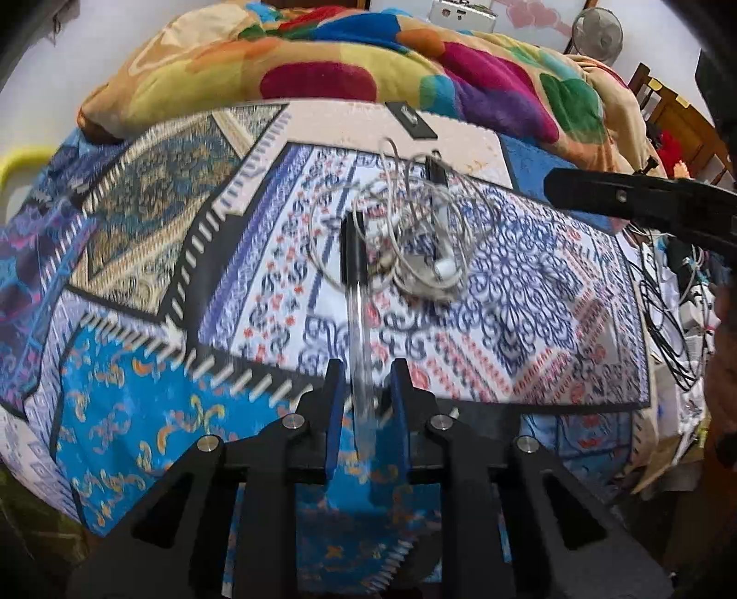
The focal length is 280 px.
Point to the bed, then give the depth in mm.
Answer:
[138,258], 141 mm

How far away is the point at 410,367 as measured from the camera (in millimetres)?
132

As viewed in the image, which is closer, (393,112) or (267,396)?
(267,396)

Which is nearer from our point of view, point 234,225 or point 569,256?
point 234,225

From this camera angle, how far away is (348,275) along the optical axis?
144 millimetres

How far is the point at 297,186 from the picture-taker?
0.18m

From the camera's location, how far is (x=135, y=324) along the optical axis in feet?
0.40

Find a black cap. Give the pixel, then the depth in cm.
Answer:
(355, 252), 14.7 cm

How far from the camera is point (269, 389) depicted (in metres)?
0.12

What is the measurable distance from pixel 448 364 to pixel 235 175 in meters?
0.19

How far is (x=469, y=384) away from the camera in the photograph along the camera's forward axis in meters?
0.13

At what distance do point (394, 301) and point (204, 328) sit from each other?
0.10 meters

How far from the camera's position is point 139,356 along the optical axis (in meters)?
0.11

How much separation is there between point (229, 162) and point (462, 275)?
192 millimetres

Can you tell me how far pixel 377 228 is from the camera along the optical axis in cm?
16.6

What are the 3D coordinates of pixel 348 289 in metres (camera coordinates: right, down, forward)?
(-0.011, -0.004, 0.143)

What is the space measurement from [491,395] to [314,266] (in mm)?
115

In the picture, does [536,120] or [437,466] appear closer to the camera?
[437,466]

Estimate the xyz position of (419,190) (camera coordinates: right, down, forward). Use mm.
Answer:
(35, -75, 186)
